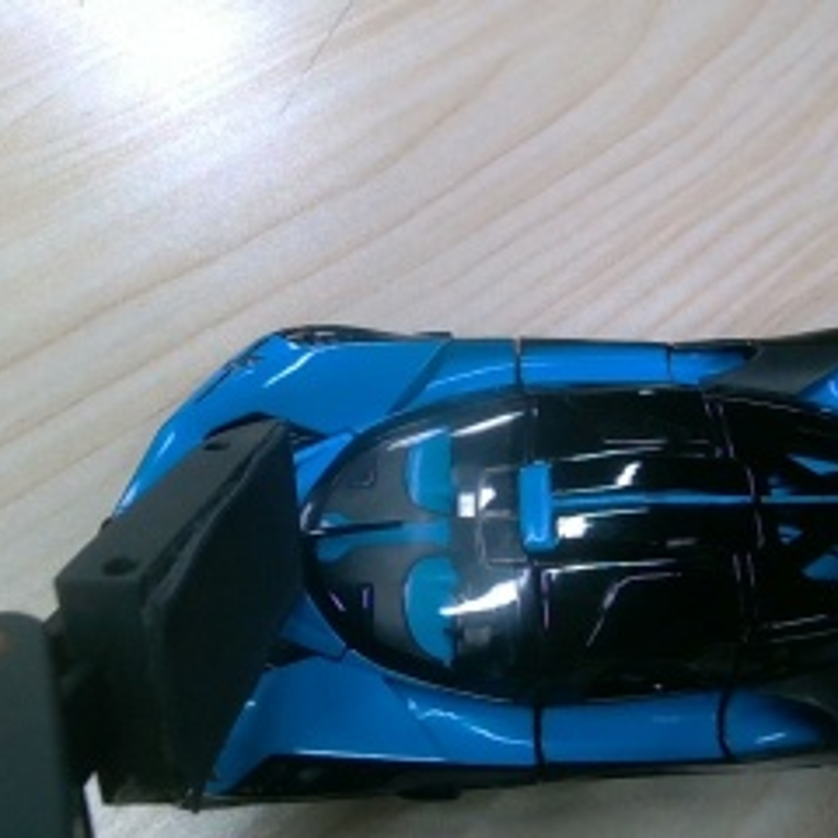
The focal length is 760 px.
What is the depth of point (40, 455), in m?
0.13
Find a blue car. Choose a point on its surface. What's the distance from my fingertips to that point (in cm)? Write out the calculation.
Where the fingertips would meet: pixel (564, 469), depth ≈ 11.4 cm
Blue car: pixel (577, 616), depth ≈ 9.8 cm
Forward = object depth − fingertip depth = 9.8 − 11.4 = -1.6 cm
Right of the fingertips ≈ 0.0 cm
Down from the fingertips ≈ 1.8 cm
Distance = √(forward² + right² + down²) = √((-1.6)² + 0.0² + 1.8²) = 2.4 cm
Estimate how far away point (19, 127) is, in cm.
16.2
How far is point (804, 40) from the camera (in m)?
0.19
